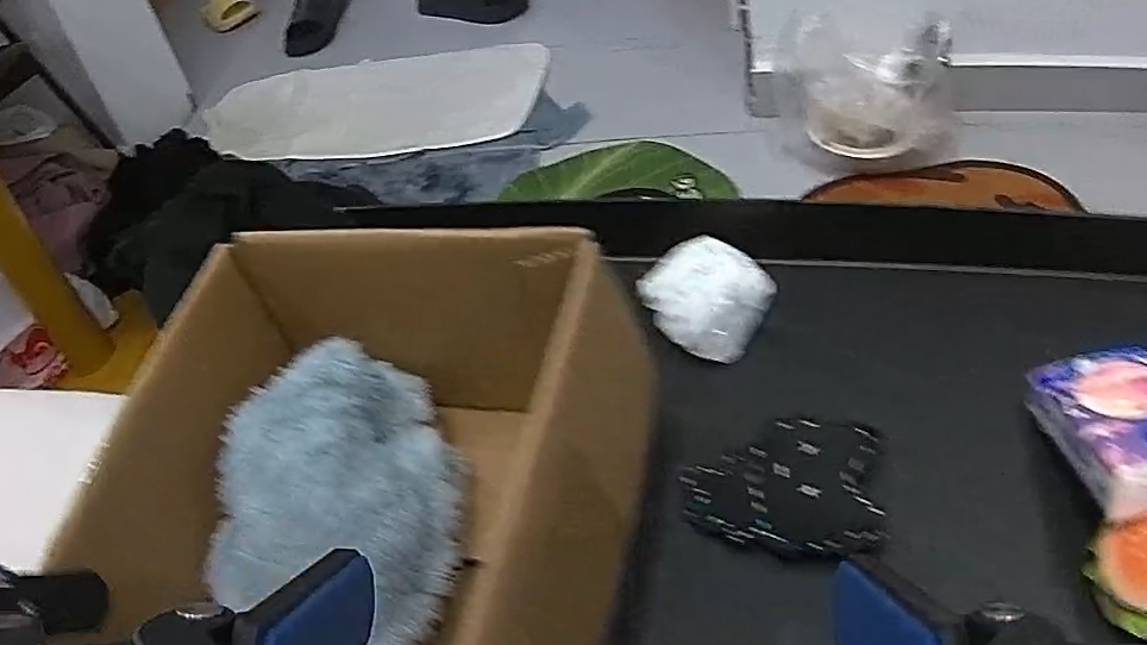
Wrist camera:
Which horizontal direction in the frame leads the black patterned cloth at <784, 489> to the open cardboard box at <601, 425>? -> Left
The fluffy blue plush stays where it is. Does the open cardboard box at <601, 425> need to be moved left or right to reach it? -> Left
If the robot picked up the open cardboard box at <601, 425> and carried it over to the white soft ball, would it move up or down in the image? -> Up
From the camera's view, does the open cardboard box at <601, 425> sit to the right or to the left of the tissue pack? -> Left
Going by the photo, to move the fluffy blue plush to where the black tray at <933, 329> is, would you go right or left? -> Right
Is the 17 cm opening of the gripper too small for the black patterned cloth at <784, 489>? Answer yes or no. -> No
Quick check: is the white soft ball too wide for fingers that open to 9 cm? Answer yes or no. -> No
